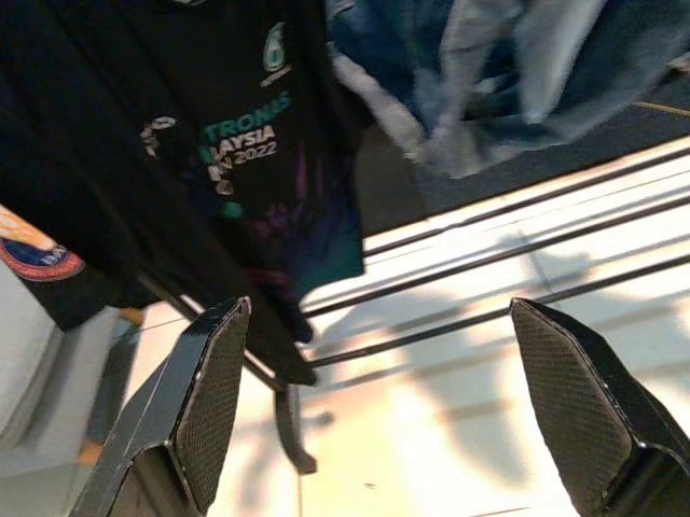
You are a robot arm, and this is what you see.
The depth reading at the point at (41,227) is 14 inches.
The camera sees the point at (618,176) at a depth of 34 inches.
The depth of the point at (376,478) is 28 inches.
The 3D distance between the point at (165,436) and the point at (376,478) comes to 29 inches.
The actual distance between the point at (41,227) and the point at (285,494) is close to 24 inches.
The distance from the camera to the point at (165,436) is 3 inches.
